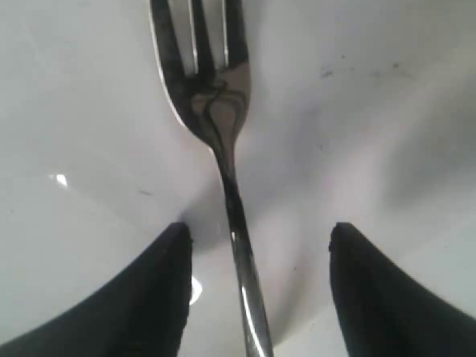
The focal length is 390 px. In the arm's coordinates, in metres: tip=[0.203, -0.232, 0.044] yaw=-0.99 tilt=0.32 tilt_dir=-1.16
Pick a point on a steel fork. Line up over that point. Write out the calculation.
Steel fork: pixel (213, 100)
Going straight down, the gripper lands at: (255, 239)
Error right in the picture ~ -0.011 m
Error up in the picture ~ 0.047 m
Picture right, in the arm's axes = (cos(yaw), sin(yaw)) = (cos(-0.99), sin(-0.99)) = (0.549, -0.836)
Picture up, in the arm's axes = (-sin(yaw), cos(yaw)) = (0.836, 0.549)
Move = error right * picture right + error up * picture up = -0.011 * (0.549, -0.836) + 0.047 * (0.836, 0.549) = (0.033, 0.035) m
Target = tip + move = (0.203, -0.232) + (0.033, 0.035) = (0.236, -0.197) m
Length of the move = sqrt(0.033**2 + 0.035**2) = 0.048 m
Already lined up (within 0.02 m)? 0.048 >= 0.02, so no
